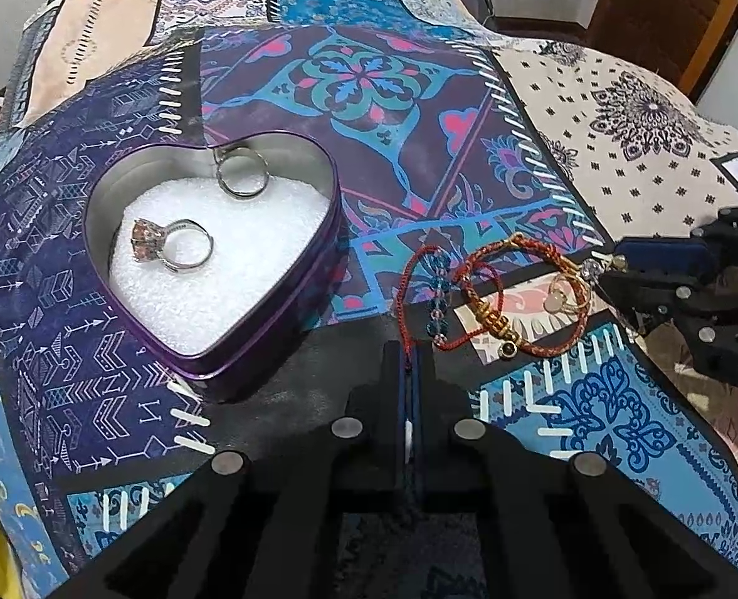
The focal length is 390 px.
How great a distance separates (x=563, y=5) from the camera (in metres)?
1.42

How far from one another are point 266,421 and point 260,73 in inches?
7.34

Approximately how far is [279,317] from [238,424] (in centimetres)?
3.8

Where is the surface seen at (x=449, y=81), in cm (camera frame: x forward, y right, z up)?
(20.7, 4.8, 13.5)

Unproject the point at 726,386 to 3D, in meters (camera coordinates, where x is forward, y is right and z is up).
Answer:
(0.121, 0.168, -0.049)

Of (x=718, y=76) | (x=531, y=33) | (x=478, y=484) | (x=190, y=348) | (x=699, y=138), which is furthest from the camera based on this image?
(x=531, y=33)

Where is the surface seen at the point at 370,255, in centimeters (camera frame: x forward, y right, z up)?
(16.0, 0.0, 1.8)

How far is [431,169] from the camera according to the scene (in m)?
0.19

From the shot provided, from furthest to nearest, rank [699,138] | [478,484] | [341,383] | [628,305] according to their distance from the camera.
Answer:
[699,138], [628,305], [341,383], [478,484]

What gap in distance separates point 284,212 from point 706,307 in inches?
6.70

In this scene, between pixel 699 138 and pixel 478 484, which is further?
pixel 699 138

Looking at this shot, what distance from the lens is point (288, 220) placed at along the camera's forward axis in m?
0.14

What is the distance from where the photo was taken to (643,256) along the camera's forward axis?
16.2 cm

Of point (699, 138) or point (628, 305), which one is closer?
point (628, 305)

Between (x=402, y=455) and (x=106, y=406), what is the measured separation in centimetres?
10.8

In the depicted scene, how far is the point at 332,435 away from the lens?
0.263 feet

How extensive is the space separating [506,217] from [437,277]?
0.06 meters

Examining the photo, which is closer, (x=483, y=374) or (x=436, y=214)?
(x=483, y=374)

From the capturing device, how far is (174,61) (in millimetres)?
191

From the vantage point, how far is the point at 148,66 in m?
0.19

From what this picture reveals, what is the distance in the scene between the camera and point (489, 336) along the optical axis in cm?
14.5

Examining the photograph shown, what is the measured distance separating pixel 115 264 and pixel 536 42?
1.294 feet

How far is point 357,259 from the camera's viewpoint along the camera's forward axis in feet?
0.52
